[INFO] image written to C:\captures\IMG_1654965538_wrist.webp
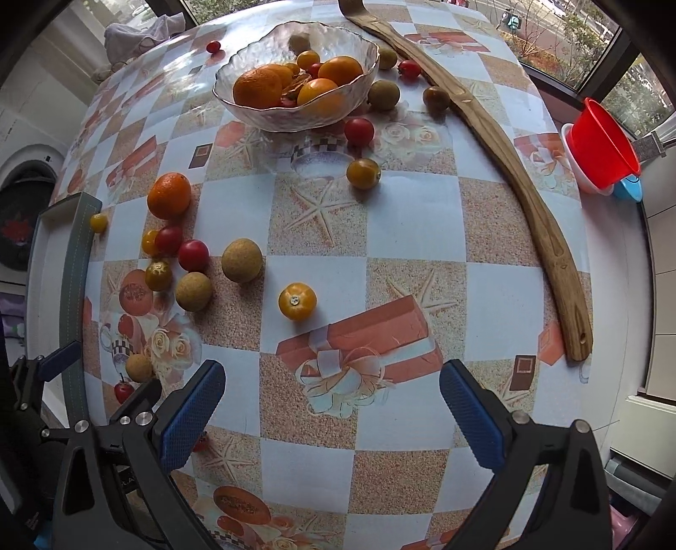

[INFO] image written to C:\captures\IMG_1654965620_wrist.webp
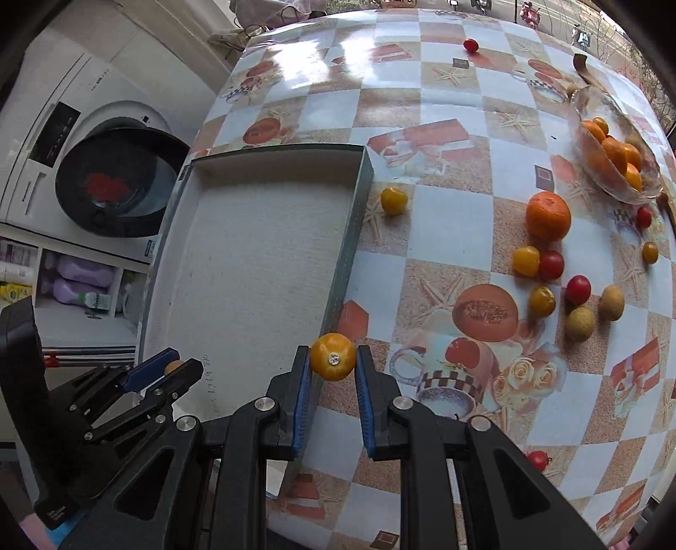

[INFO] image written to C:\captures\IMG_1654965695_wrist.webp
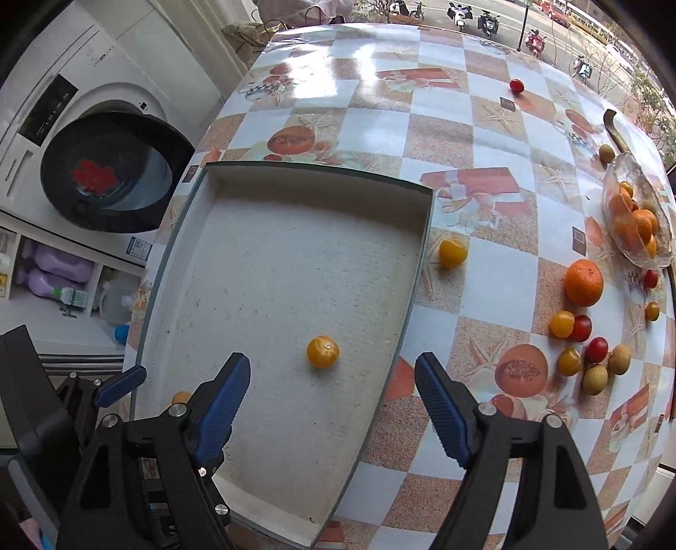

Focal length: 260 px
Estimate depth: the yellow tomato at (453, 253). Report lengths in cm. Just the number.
16.4
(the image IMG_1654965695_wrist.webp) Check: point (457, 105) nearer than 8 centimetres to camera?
no
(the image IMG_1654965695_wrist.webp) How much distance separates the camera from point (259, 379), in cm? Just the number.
18.9
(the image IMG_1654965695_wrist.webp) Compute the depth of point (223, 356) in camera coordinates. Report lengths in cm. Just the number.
20.0
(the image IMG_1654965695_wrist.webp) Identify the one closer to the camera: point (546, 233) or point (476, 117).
point (546, 233)
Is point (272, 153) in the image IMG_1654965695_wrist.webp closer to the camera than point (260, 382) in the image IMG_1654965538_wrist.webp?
no
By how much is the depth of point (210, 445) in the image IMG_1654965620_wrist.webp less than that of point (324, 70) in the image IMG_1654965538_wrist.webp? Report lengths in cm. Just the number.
8.4
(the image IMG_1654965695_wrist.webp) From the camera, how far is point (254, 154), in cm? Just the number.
24.1
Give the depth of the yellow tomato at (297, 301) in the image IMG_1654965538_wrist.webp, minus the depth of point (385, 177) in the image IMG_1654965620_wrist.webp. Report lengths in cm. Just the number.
-5.9
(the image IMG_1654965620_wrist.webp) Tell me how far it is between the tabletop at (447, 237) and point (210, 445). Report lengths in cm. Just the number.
19.0
